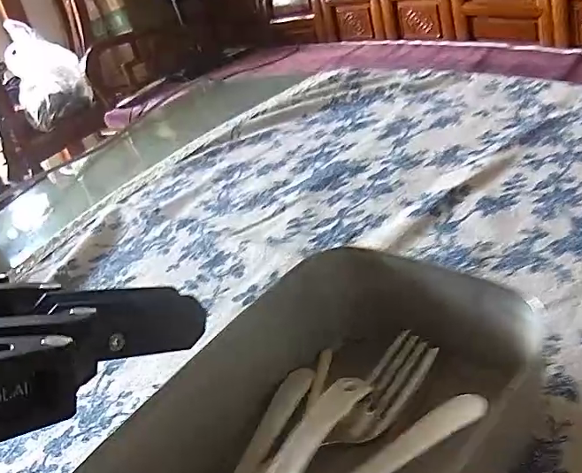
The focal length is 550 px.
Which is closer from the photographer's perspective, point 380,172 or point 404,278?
point 404,278

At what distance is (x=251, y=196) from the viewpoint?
476mm

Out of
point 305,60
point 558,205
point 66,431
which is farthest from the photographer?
point 305,60

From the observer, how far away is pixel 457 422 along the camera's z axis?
0.666ft

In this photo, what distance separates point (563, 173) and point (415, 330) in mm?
210

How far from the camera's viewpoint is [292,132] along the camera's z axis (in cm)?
59.4

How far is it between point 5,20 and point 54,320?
221.4 centimetres

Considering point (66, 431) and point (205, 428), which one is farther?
point (66, 431)

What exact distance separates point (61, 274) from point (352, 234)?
0.26 metres

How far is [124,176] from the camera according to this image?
658 mm

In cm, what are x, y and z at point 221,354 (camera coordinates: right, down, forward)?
(-3.0, 5.0, 23.0)

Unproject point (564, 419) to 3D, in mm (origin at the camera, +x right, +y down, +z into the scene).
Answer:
(116, 73, 200)

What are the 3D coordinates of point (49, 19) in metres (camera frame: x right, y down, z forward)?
(-0.950, -0.912, 1.909)

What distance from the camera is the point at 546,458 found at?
188 millimetres

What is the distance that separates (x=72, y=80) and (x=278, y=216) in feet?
5.28

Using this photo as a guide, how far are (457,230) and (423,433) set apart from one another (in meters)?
0.17

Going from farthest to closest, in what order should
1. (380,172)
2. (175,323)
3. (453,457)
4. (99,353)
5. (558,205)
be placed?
(380,172), (558,205), (453,457), (175,323), (99,353)

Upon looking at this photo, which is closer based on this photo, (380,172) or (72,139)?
(380,172)

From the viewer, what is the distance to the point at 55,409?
0.11 meters

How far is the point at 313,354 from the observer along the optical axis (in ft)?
0.89

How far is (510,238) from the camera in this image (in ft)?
1.05

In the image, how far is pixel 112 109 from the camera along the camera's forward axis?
1670 mm

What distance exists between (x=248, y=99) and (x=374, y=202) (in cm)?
42.6
